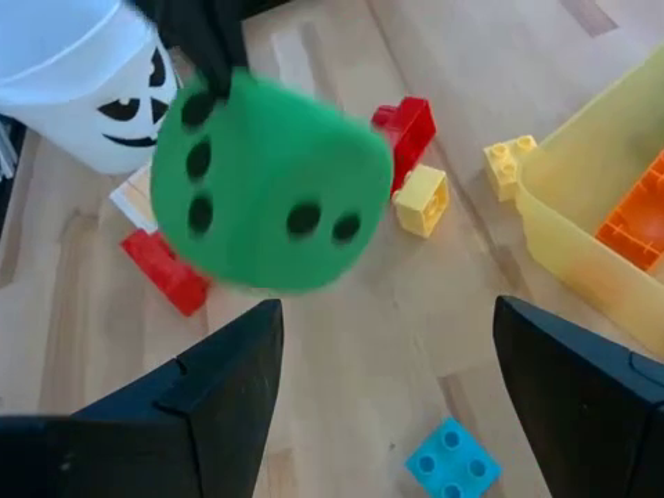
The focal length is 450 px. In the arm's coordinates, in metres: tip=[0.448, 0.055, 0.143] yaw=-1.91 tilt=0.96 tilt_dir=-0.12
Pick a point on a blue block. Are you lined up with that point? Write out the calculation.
Blue block: pixel (451, 457)
Where the gripper would land if lowered vertically: (455, 425)
Gap right in the image ≈ -0.003 m
Gap up in the image ≈ -0.014 m
Image right, in the arm's axes = (cos(yaw), sin(yaw)) = (cos(-1.91), sin(-1.91)) = (-0.333, -0.943)
Image up, in the arm's axes = (-sin(yaw), cos(yaw)) = (0.943, -0.333)
Move = gap right × image right + gap up × image up = -0.003 × (-0.333, -0.943) + (-0.014) × (0.943, -0.333) = (-0.012, 0.007) m
New position = tip + move = (0.448, 0.055) + (-0.012, 0.007) = (0.436, 0.062) m
Length of the move = √((-0.012)² + 0.007²) = 0.014 m
Lined up (within 0.02 m)? 0.014 < 0.02, so yes
